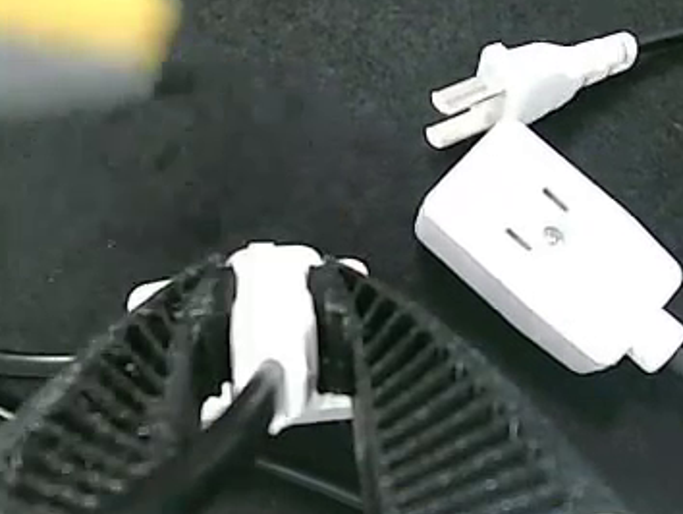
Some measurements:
What's the camera depth reading for the white two-prong plug at (274, 294), in cm? ~12.7 cm
Depth reading at the white outlet socket at (550, 246), in cm? ~17.6 cm
Report the depth value at the point at (18, 209). Use cm. ~20.2 cm
From where this photo was taken, how far away is the point at (103, 221), in cm? ~20.0 cm
Say the depth of the point at (450, 89). Use cm. ~19.0 cm
what depth is the point at (523, 149) at
Use cm. ~18.1 cm
please estimate depth for the point at (137, 178)
Use cm. ~20.3 cm
